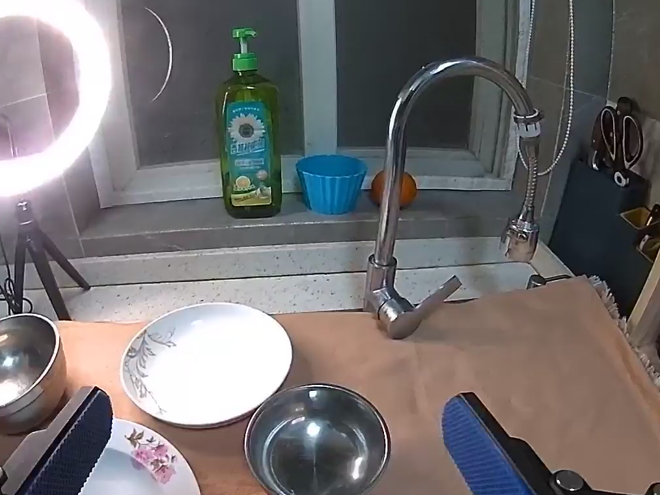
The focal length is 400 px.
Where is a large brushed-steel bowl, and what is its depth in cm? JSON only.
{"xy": [6, 381], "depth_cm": 36.7}
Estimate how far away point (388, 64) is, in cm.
59.6
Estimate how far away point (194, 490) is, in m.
0.281
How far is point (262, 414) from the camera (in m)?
0.307
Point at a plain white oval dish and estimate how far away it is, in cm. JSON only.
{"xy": [205, 363], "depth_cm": 43.0}
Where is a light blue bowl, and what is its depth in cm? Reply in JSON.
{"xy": [321, 183], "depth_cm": 58.1}
